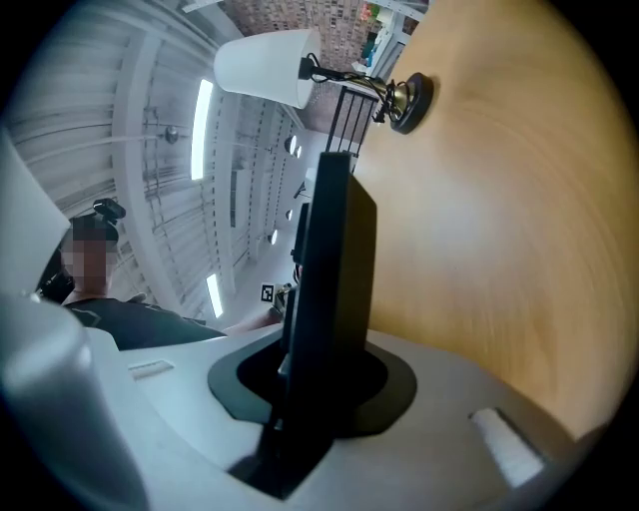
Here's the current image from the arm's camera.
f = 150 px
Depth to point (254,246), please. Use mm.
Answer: Approximately 4668mm.
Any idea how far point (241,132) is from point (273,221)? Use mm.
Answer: That's roughly 2636mm.
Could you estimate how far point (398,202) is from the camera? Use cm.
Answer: The camera is 23.1cm from point (398,202).
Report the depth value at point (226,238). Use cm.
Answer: 325.3cm.
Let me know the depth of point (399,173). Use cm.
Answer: Estimated at 23.9cm.
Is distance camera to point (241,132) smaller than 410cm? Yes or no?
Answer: Yes.
